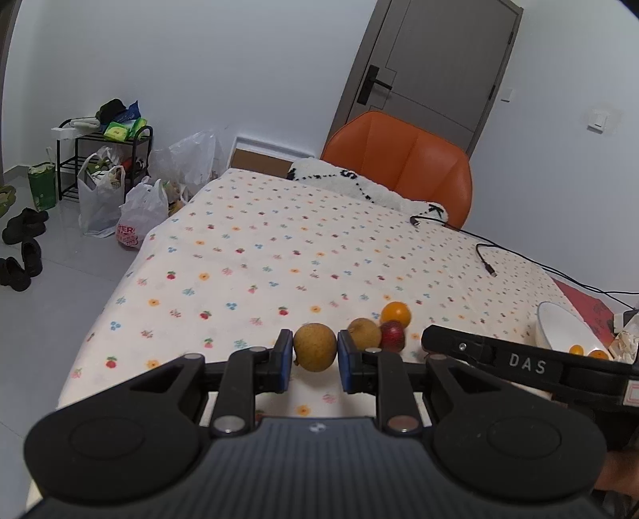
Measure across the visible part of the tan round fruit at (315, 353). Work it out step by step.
Actual span ≈ 2.6 cm
Edges: (315, 323), (315, 372)
Span in pixels = 372 - 323 = 49 px
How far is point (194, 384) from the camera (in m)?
0.084
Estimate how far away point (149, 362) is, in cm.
14.5
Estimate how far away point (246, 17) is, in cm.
112.7
